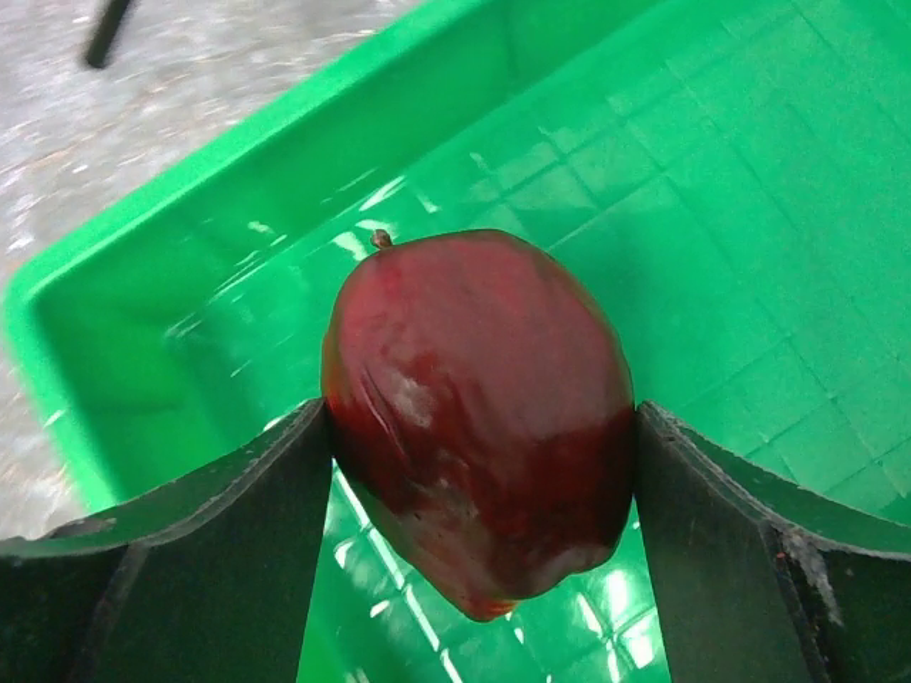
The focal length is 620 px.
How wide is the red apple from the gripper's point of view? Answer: Roughly 67 mm.
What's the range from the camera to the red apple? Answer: Roughly 119 mm.
